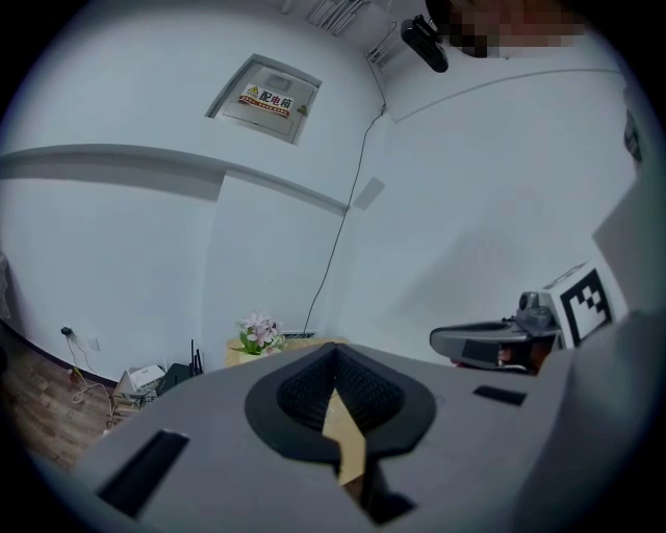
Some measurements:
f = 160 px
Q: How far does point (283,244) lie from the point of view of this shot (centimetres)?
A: 76.6 cm
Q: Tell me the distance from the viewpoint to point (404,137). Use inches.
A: 28.2 in
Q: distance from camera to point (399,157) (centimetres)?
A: 73.9 cm
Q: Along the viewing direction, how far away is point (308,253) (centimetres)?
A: 84.1 cm
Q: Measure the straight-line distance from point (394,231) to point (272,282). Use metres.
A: 0.662 m
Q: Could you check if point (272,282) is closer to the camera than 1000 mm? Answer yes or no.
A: yes
